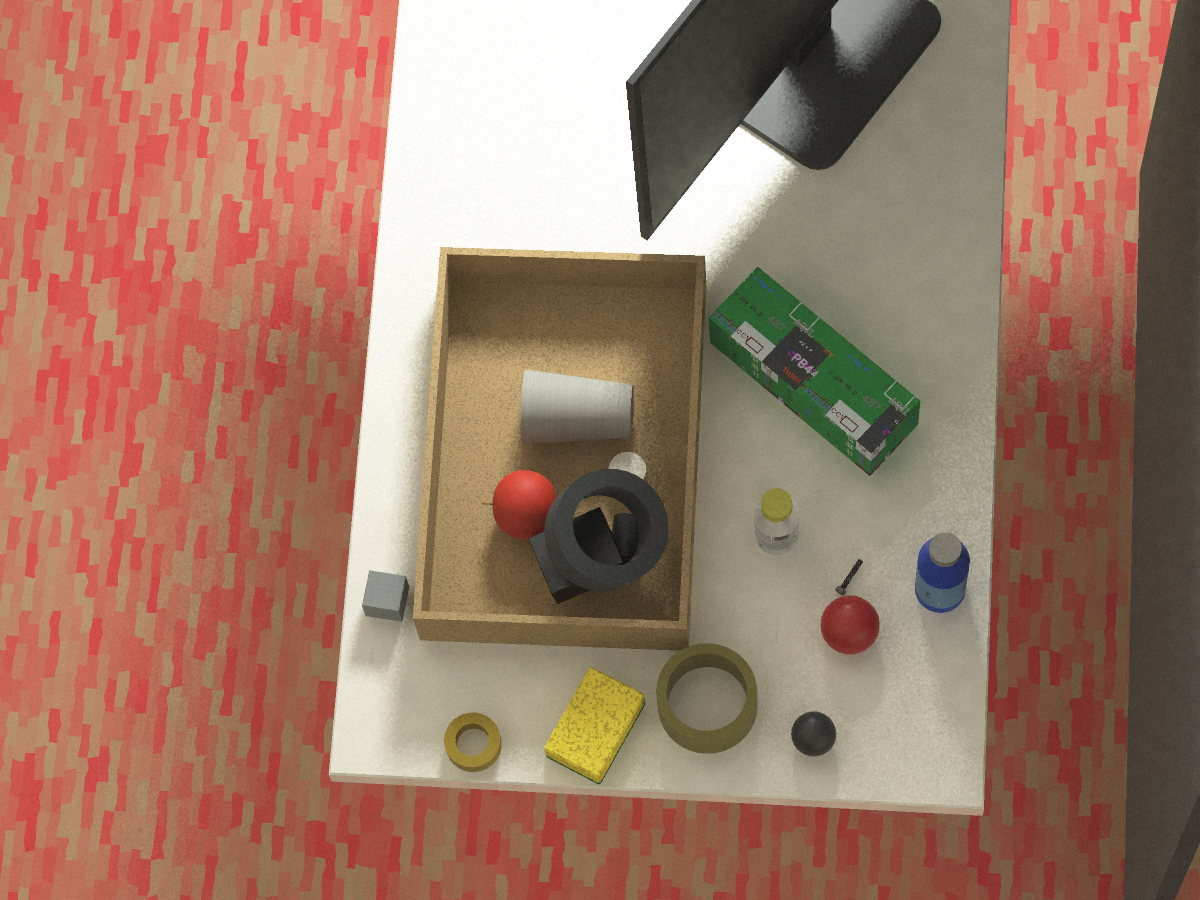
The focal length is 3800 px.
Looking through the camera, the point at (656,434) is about 3.73 m away.
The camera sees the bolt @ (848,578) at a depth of 3.67 m.
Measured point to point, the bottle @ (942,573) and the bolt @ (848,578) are 0.13 m apart.
